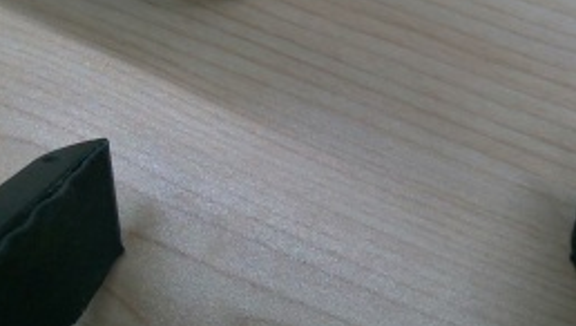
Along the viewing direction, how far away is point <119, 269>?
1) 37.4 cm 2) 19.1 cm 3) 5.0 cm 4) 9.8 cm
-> 4
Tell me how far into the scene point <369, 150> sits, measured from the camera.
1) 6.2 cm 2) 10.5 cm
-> 2
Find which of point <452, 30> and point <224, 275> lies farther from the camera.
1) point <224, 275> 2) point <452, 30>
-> 2
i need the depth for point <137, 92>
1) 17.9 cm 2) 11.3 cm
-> 2
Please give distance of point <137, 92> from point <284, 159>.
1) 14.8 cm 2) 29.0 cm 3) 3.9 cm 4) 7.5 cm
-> 3
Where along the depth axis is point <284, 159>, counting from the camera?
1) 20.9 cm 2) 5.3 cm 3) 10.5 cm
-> 3
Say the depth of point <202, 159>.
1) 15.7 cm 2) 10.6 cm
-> 2
